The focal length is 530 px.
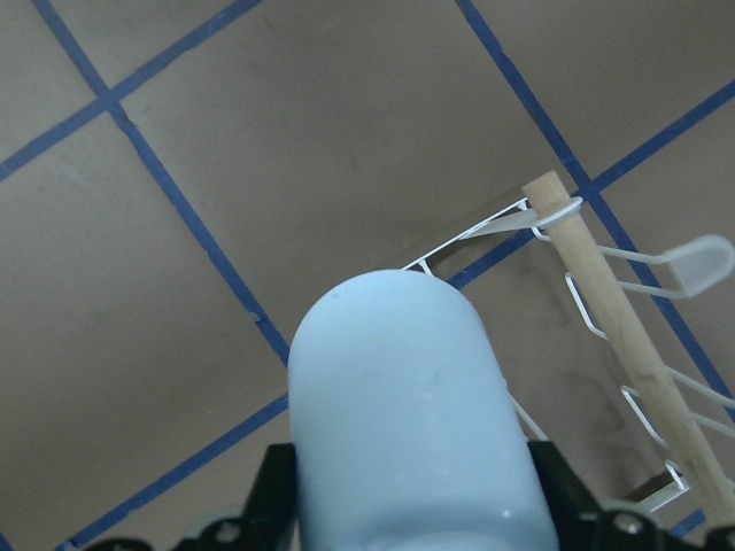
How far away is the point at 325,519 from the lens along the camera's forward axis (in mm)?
120

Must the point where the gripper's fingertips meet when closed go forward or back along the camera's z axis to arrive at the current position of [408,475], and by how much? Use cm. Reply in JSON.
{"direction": "back", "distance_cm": 4.1}

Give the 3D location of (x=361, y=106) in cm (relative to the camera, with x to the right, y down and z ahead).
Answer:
(-0.9, -11.4, 36.3)

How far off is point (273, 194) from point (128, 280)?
0.12m

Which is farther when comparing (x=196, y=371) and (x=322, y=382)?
(x=196, y=371)

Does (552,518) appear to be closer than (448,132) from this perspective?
Yes

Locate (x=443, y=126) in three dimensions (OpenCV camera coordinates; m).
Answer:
(0.048, -0.100, 0.364)

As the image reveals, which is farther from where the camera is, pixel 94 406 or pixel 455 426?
pixel 94 406

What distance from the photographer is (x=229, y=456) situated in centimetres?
36.4

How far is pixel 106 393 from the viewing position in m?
0.36

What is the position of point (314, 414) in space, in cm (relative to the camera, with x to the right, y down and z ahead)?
(-1.6, 3.8, 14.2)

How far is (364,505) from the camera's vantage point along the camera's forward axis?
0.12 m

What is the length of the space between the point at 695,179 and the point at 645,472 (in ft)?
0.68

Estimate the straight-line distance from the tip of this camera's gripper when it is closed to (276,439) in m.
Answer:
0.23

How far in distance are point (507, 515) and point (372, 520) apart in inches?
1.15

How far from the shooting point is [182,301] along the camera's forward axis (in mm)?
363

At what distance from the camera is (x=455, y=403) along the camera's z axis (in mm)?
132

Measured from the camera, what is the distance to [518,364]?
364 millimetres

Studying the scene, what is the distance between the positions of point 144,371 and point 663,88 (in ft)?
1.33

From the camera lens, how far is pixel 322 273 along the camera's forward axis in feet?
1.20

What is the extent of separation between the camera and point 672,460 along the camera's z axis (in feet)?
1.21

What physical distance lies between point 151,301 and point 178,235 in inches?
1.91

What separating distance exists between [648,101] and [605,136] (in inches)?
1.50

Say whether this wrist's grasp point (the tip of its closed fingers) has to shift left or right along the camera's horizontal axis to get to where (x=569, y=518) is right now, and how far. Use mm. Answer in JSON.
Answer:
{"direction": "right", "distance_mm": 33}

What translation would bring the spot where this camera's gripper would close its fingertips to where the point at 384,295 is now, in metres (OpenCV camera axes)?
(-0.008, -0.053, 0.000)
